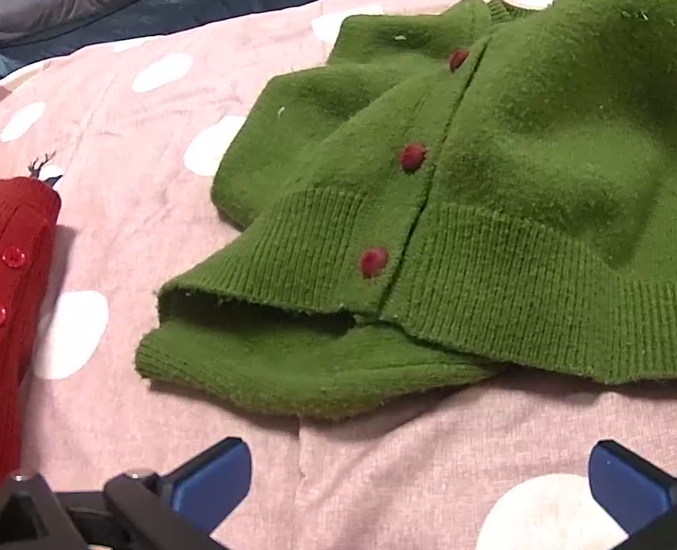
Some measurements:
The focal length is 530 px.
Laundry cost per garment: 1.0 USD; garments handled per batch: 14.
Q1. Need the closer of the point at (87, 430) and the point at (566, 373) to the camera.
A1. Going with the point at (566, 373).

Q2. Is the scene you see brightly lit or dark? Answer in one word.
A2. Bright

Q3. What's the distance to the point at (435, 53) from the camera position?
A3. That's 14.2 inches.

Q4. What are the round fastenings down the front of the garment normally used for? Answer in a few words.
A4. Fastening the garment closed

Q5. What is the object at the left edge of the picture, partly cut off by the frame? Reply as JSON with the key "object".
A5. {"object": "red knitted garment with red buttons"}

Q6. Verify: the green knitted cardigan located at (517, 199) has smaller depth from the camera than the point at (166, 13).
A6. Yes

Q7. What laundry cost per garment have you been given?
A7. The laundry cost is 1.0 USD per garment.

